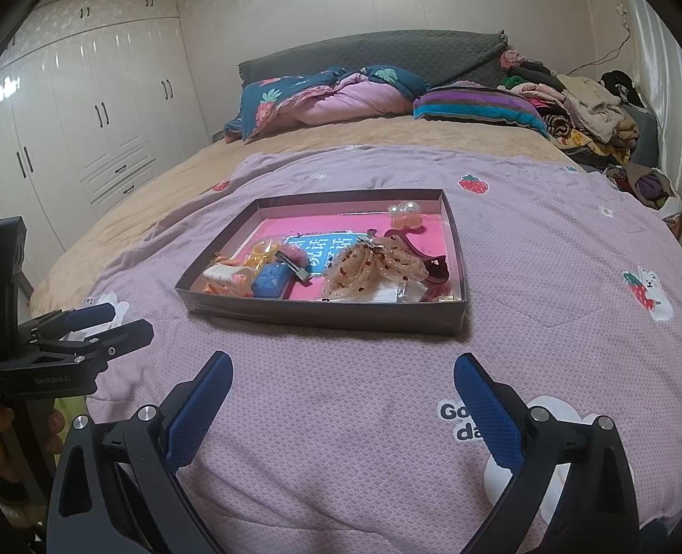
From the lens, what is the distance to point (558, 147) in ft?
3.367

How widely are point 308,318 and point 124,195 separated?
241.3 centimetres

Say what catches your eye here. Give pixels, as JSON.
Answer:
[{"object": "mesh bow", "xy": [375, 267]}]

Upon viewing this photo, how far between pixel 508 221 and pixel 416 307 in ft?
0.815

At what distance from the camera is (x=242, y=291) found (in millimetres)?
269

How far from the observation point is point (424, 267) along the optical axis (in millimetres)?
234

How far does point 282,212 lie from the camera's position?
44.1 centimetres

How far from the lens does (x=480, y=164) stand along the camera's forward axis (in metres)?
0.523

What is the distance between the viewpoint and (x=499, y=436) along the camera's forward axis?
6.6 centimetres

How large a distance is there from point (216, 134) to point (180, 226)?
8.228ft

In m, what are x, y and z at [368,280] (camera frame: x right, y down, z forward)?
(0.023, 0.003, 0.231)

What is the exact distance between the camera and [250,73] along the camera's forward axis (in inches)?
70.82

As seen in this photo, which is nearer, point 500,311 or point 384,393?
point 384,393

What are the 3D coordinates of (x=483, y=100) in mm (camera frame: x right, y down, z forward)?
(614, -762, 887)

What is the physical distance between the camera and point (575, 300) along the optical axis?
0.210 metres

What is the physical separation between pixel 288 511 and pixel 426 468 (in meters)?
0.099

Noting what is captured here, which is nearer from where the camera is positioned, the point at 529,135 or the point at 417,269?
the point at 417,269
